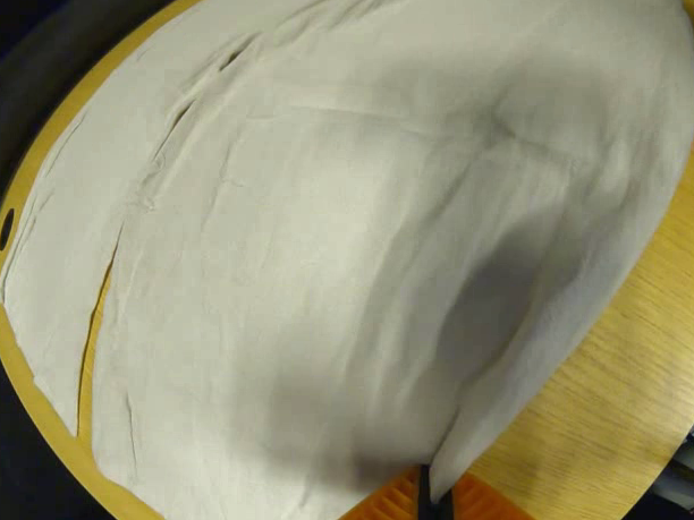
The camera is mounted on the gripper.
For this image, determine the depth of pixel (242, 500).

That's 0.135 metres.

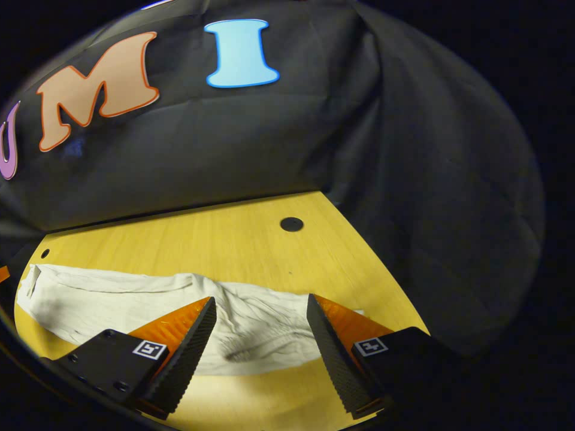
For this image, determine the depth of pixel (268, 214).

That's 0.445 metres.

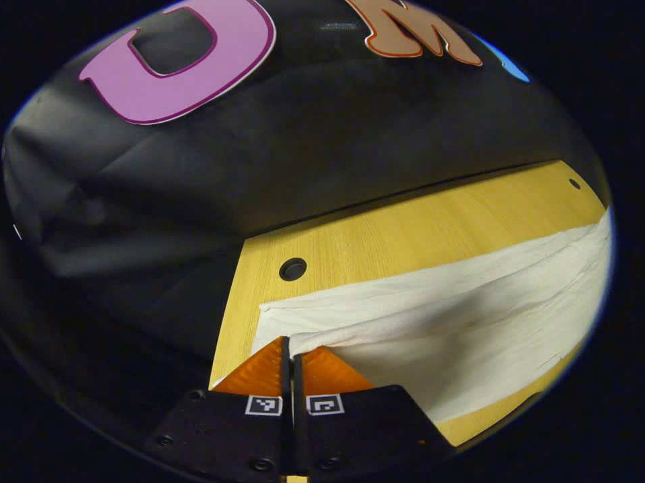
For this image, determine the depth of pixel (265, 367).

That's 0.088 metres.

